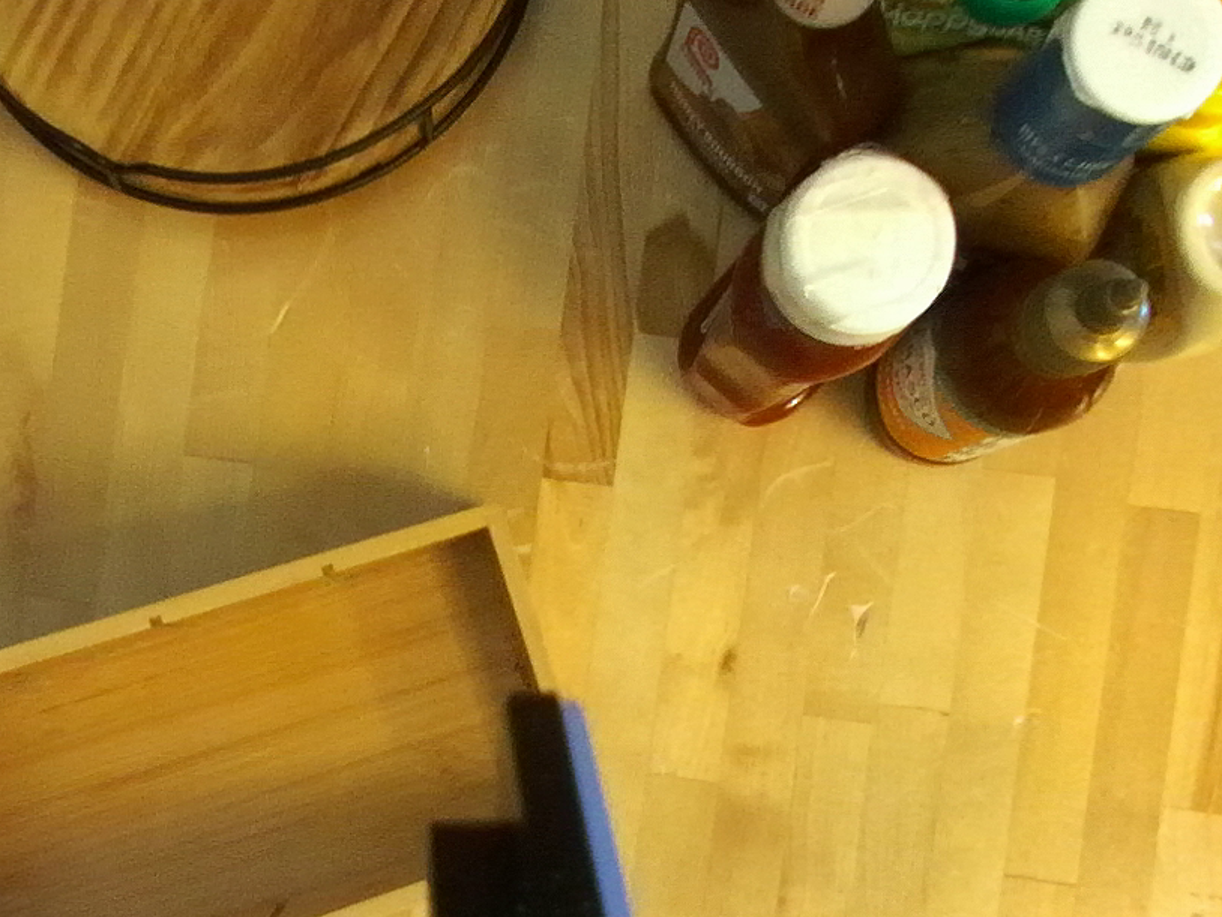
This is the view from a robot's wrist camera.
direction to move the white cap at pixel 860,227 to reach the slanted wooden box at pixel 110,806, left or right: left
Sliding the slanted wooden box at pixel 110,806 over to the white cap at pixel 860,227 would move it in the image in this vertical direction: up.
